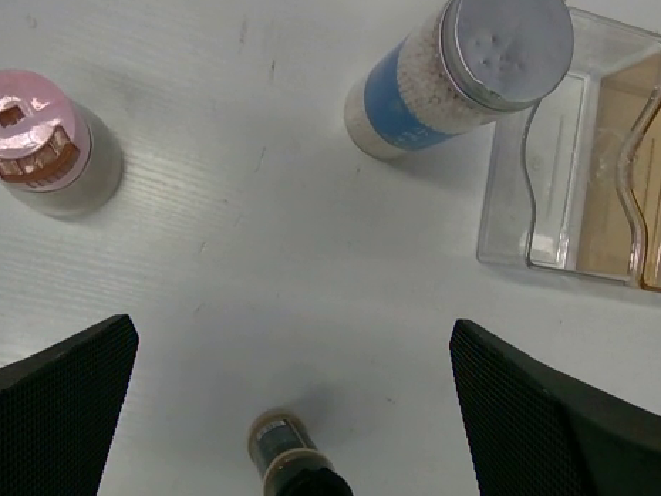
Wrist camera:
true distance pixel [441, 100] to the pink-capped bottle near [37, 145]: 17.3 cm.
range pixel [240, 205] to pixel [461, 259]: 15.5 cm.
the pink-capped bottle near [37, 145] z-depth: 22.1 cm.
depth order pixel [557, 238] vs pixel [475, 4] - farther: Pixel [557, 238].
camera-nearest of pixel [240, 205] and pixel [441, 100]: Pixel [441, 100].
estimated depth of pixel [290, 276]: 35.5 cm.
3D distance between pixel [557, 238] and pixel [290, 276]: 19.9 cm.
